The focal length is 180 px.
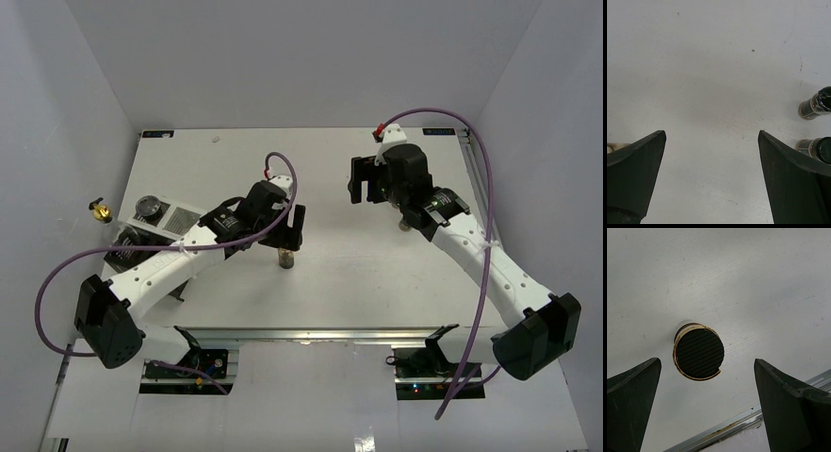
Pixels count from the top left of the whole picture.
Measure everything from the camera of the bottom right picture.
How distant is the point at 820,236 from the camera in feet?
1.099

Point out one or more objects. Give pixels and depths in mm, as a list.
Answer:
- metal rail (749,418): 356 mm

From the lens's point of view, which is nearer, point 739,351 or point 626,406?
point 626,406

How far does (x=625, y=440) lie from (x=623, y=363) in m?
0.225

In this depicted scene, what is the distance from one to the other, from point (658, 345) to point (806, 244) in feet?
1.027

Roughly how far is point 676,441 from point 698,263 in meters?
0.315

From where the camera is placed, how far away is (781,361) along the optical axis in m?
0.353

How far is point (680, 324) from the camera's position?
299 mm

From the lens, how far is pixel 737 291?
315mm

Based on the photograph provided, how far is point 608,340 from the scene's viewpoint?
0.280 m

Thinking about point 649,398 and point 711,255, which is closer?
point 649,398

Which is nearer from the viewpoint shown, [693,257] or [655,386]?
[655,386]

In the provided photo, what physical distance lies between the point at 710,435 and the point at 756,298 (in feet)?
0.874

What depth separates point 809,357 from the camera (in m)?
0.366

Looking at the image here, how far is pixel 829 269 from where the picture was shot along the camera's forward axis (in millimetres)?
348

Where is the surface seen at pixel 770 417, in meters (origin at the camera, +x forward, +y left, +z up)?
(0.107, -0.030, -0.045)

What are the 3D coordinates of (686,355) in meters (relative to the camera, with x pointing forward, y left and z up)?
(0.137, 0.025, -0.011)

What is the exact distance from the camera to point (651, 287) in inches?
11.17
